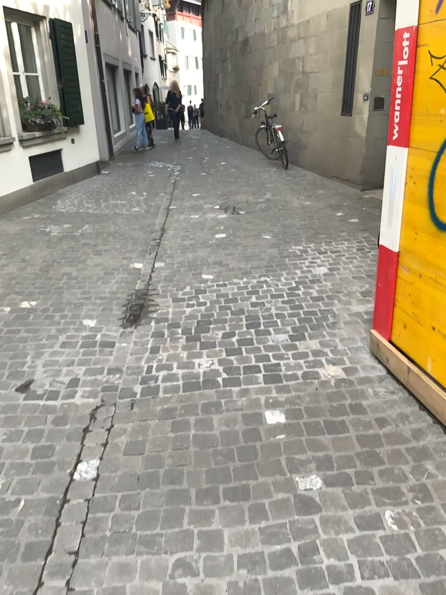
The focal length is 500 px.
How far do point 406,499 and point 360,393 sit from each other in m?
0.68

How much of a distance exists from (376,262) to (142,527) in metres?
1.65

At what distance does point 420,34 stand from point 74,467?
2311 mm

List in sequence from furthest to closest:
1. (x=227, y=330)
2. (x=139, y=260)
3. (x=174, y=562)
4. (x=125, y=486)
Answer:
(x=139, y=260), (x=227, y=330), (x=125, y=486), (x=174, y=562)

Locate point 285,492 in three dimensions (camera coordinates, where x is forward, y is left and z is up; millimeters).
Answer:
(1927, -246, -778)

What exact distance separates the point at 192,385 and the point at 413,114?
5.52 ft

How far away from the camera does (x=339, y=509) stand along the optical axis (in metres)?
1.83

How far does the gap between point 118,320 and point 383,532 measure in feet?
7.22

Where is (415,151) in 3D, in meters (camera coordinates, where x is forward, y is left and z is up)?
(2.22, -0.86, 0.62)

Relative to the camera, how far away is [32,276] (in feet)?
13.7

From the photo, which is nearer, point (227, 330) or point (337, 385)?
point (337, 385)

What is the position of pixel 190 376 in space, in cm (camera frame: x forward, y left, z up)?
(273, 17, -47)

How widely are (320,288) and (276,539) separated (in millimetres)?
2229

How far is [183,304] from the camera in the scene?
3605 millimetres

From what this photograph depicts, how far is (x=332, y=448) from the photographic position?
7.00 ft

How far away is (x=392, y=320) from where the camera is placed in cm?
264

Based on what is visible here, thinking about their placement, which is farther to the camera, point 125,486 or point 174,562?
point 125,486

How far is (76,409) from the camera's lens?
8.22 feet

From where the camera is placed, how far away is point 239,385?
2.62m

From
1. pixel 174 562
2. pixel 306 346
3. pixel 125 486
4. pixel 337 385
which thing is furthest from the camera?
pixel 306 346

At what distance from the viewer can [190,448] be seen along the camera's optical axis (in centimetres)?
220

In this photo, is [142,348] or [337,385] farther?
[142,348]

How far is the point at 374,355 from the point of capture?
2.76 m
